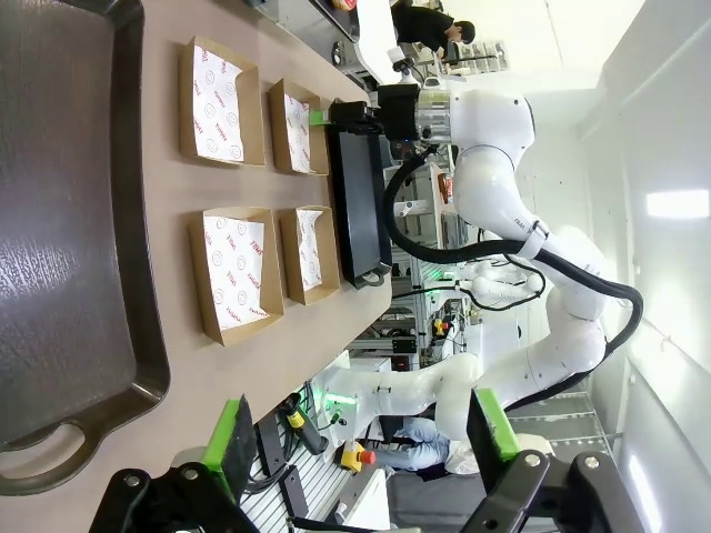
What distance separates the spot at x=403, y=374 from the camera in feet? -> 3.3 feet.
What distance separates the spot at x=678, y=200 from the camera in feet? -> 7.9 feet.
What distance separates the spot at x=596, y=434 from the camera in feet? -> 12.6 feet.
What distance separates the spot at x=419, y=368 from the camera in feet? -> 8.7 feet.
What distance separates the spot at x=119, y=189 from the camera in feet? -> 1.0 feet.
